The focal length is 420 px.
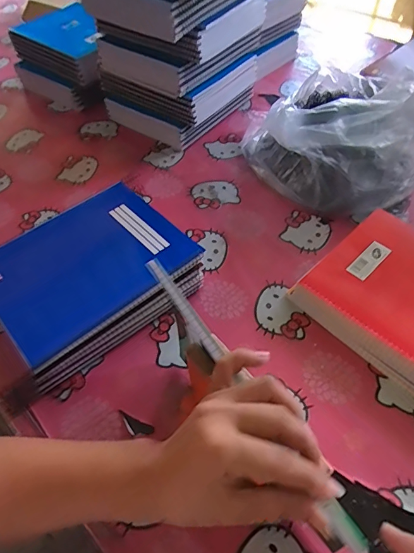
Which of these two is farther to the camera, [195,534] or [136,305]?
[136,305]

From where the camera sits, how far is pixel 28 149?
32.79 inches

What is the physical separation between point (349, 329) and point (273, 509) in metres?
0.328

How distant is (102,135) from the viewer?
84.6cm

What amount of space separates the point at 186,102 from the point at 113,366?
48.0 centimetres

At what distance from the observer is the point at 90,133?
85.1 centimetres

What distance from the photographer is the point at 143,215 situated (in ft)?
2.040

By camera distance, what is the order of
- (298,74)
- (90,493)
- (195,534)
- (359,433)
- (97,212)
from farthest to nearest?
(298,74), (97,212), (359,433), (195,534), (90,493)

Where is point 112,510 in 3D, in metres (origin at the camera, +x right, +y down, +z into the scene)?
(-0.063, 0.153, 0.284)

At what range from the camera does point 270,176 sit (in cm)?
72.4

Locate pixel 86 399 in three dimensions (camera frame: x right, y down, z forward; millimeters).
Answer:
(-145, 147, 510)

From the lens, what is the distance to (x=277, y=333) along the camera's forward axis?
0.560 metres

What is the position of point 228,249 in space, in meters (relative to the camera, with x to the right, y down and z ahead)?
(0.033, -0.043, 0.651)

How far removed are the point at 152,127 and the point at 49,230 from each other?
37.7cm

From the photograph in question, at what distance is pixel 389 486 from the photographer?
0.448 m

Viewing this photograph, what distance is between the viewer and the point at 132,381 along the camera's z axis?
20.61 inches

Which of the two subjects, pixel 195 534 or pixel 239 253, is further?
pixel 239 253

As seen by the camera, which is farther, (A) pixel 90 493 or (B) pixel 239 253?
(B) pixel 239 253

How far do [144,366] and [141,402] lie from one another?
4.4cm

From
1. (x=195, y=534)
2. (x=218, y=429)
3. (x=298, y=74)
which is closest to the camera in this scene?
(x=218, y=429)

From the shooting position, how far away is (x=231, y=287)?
60.7cm

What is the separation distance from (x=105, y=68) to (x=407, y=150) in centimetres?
57.8

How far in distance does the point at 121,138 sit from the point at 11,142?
9.03 inches
